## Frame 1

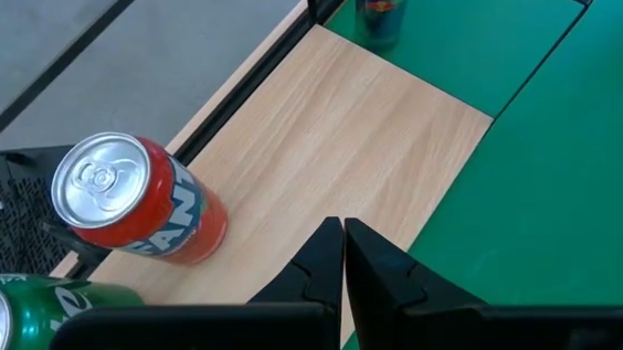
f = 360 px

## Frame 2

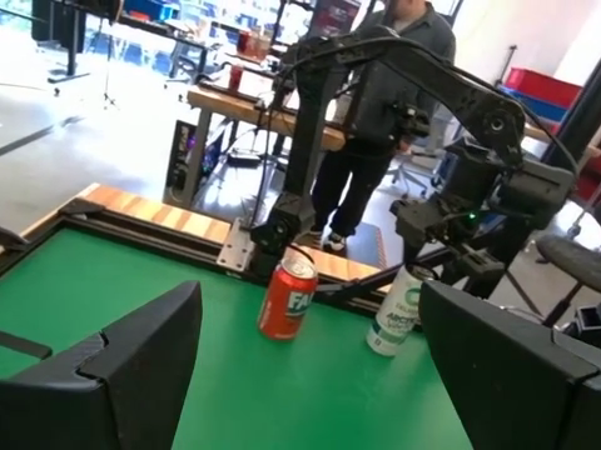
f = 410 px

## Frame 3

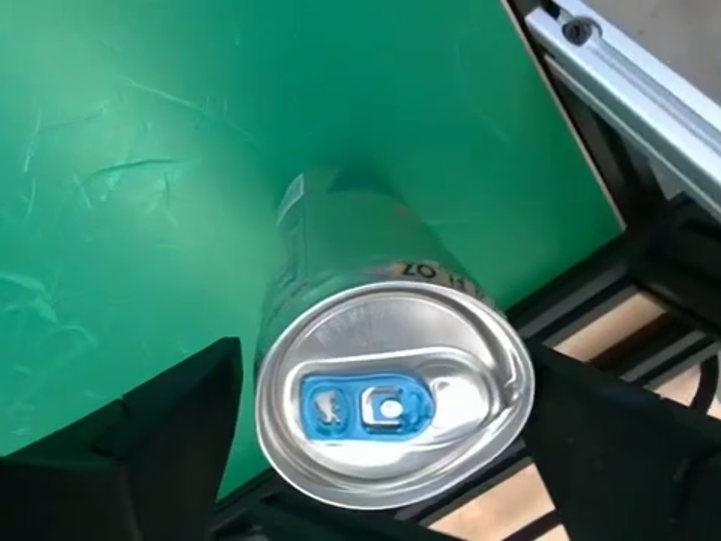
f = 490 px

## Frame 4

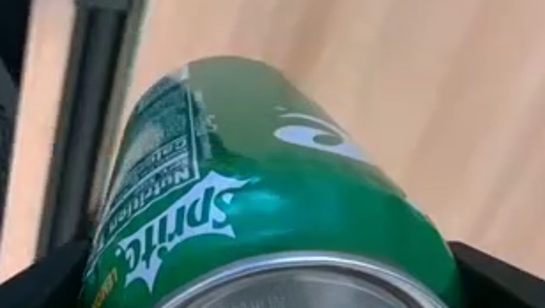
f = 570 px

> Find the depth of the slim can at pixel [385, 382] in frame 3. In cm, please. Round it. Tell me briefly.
I'd estimate 9 centimetres.
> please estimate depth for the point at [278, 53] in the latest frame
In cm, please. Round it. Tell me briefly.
The camera is 22 centimetres from the point at [278, 53] in the latest frame.
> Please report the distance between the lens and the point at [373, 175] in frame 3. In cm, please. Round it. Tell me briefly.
I'd estimate 22 centimetres.
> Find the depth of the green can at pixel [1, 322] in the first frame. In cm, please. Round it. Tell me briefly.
It's 17 centimetres away.
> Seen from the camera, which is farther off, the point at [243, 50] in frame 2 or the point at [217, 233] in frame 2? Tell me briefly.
The point at [243, 50] in frame 2 sits farther back.
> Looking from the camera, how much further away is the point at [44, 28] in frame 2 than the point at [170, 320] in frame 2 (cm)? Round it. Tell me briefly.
Estimated 378 centimetres.
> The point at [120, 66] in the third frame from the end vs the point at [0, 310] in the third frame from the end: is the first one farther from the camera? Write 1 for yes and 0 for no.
1
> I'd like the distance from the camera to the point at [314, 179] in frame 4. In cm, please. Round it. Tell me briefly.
It's about 8 centimetres away.
